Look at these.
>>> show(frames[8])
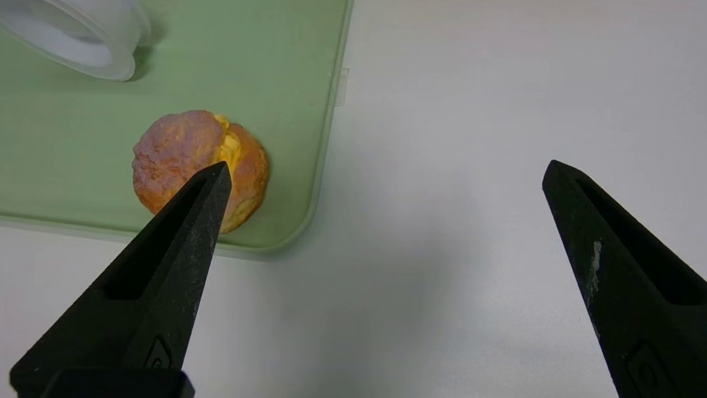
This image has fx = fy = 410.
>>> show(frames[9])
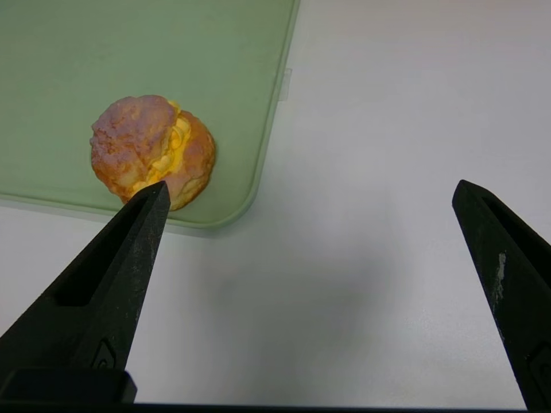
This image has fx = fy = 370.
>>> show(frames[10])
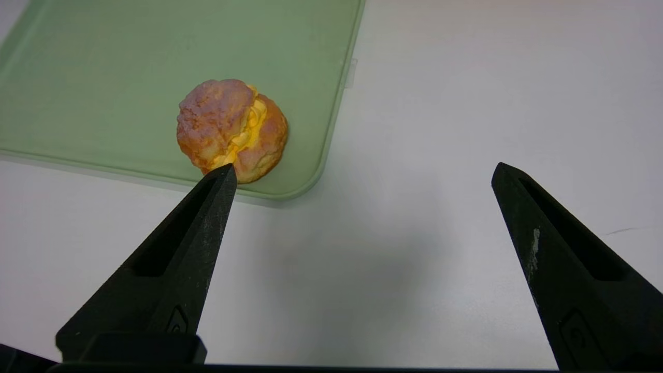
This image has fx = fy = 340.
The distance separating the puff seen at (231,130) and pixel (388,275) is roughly 14.1 cm.
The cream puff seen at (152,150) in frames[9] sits 21.9 cm from the camera.
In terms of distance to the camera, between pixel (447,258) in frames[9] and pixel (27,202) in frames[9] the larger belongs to pixel (27,202) in frames[9].
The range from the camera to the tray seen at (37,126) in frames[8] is 31.6 cm.
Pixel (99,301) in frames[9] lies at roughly 7.6 cm from the camera.
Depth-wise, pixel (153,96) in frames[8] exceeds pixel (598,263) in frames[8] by 21.9 cm.
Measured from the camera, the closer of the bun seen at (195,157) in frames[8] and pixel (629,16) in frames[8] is the bun seen at (195,157) in frames[8].
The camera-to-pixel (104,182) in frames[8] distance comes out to 29.0 cm.
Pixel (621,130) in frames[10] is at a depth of 23.2 cm.
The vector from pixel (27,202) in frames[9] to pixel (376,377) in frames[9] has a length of 27.5 cm.
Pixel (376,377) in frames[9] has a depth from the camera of 20.6 cm.
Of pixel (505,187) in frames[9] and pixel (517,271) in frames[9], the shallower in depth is pixel (517,271) in frames[9].
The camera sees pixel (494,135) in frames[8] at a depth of 25.8 cm.
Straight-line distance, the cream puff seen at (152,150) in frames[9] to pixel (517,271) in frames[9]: 19.3 cm.
